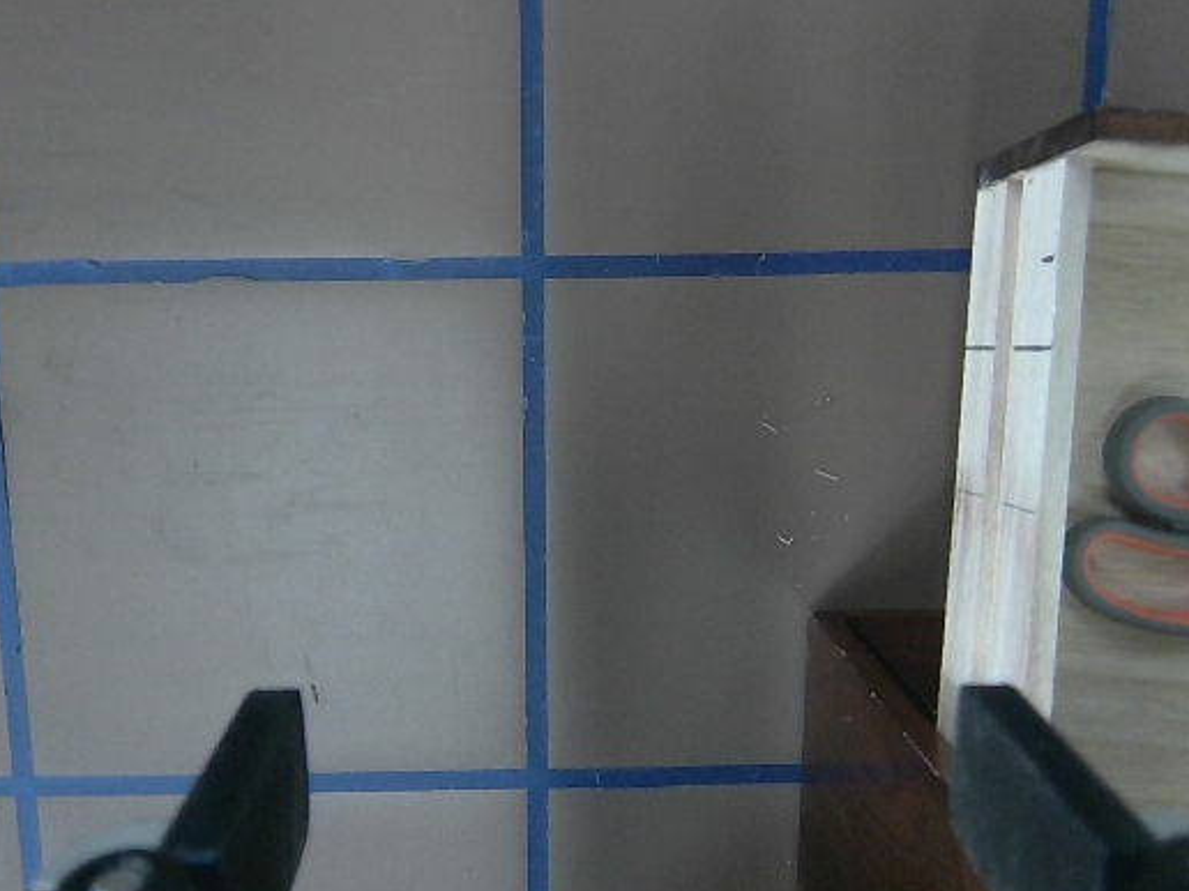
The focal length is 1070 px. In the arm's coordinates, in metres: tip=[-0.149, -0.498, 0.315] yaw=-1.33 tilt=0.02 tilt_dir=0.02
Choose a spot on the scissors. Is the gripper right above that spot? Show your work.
Scissors: pixel (1183, 572)
Spot straight below the gripper: (566, 472)
Offset right in the image ≈ 0.231 m
Offset up in the image ≈ -0.029 m
Image right, in the arm's axes = (cos(yaw), sin(yaw)) = (cos(-1.33), sin(-1.33)) = (0.238, -0.971)
Image up, in the arm's axes = (-sin(yaw), cos(yaw)) = (0.971, 0.238)
Move = offset right * image right + offset up * image up = 0.231 * (0.238, -0.971) + (-0.029) * (0.971, 0.238) = (0.027, -0.231) m
New position = tip + move = (-0.149, -0.498) + (0.027, -0.231) = (-0.122, -0.729) m
Distance to move = sqrt(0.027^2 + (-0.231)^2) = 0.233 m
Lined up (within 0.02 m)? 0.233 >= 0.02, so no
